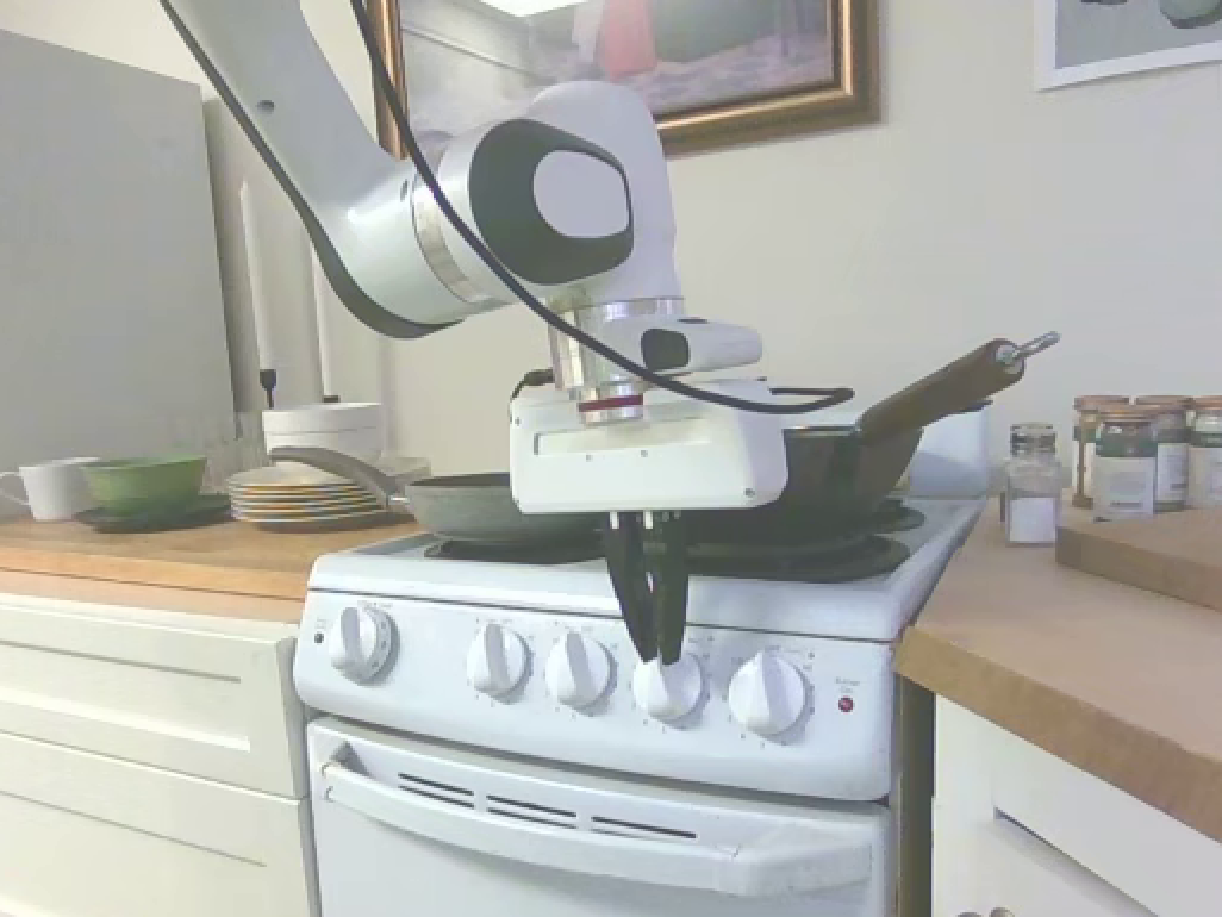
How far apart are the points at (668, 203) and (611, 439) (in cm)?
14.5
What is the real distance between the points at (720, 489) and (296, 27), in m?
0.337
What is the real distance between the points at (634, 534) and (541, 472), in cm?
7.9
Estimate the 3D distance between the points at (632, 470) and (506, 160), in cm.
19.7
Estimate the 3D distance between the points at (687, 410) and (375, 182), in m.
0.219
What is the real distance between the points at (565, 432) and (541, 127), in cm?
19.6
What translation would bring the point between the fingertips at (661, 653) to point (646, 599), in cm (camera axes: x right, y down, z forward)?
-1.0, -3.7, -1.4
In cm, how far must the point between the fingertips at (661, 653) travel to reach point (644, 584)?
4.9
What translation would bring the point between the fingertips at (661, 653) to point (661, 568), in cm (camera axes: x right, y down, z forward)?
-0.1, -5.7, -2.5
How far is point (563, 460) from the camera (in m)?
0.615
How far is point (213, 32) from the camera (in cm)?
46.8
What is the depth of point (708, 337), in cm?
52.0
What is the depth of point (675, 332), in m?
0.529
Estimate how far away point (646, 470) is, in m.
0.570
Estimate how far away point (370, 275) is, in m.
0.534
